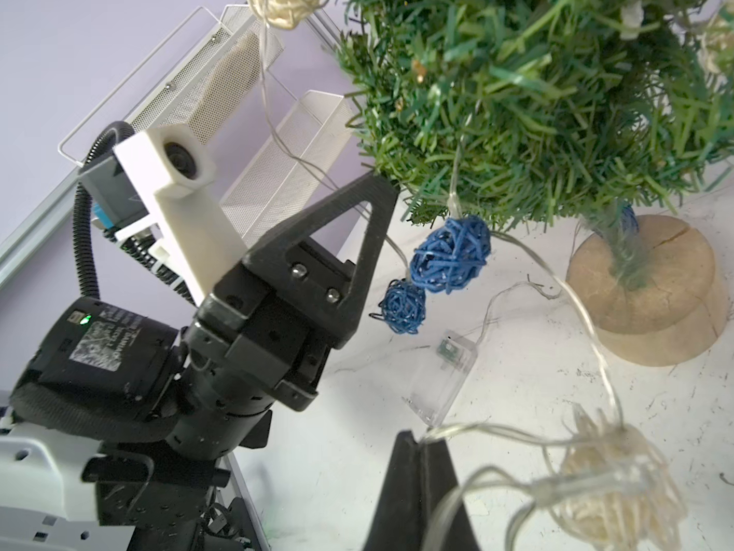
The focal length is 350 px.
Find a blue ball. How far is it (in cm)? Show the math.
Position in the image: (448, 260)
Endpoints: (420, 287), (485, 223)
Span in the image = sqrt((485 - 420)^2 + (287 - 223)^2) = 91 px
Real span: about 3.8 cm
Distance from the camera = focal length * real span / span in the image = 350 * 3.8 / 91 = 14.6 cm
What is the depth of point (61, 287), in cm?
51.4
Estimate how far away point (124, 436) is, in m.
0.20
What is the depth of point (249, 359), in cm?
17.1
